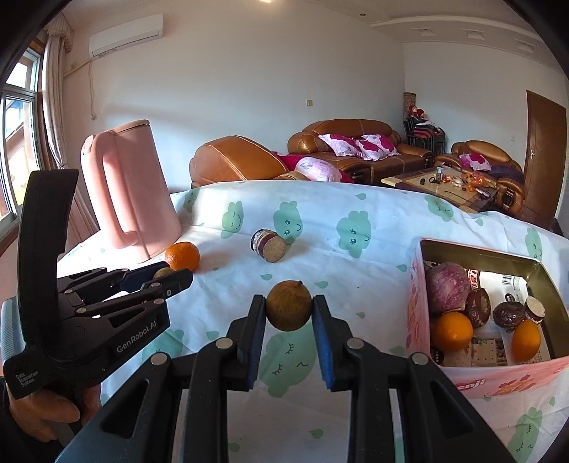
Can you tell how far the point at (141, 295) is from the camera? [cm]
About 11.8 centimeters.
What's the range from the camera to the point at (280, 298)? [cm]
Looks like 11.3 centimeters.
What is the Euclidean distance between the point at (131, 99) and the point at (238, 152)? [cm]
Somewhere around 151.9 centimeters.
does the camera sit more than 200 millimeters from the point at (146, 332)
No.
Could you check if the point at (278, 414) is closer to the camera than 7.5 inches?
Yes.
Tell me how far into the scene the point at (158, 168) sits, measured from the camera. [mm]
296 millimeters.
